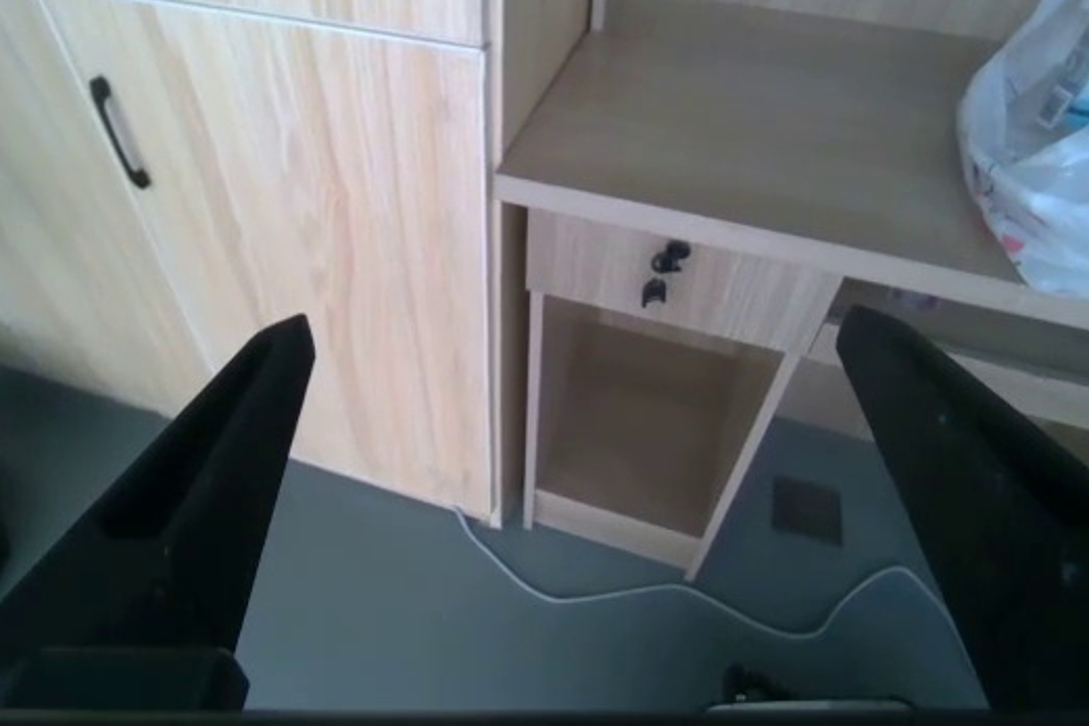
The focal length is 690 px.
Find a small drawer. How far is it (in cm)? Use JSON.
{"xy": [747, 299], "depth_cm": 60.2}
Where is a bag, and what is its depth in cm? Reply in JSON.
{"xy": [1077, 192], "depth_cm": 45.7}
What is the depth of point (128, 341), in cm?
94.5
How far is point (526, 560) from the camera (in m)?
1.005
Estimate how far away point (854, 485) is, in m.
1.085
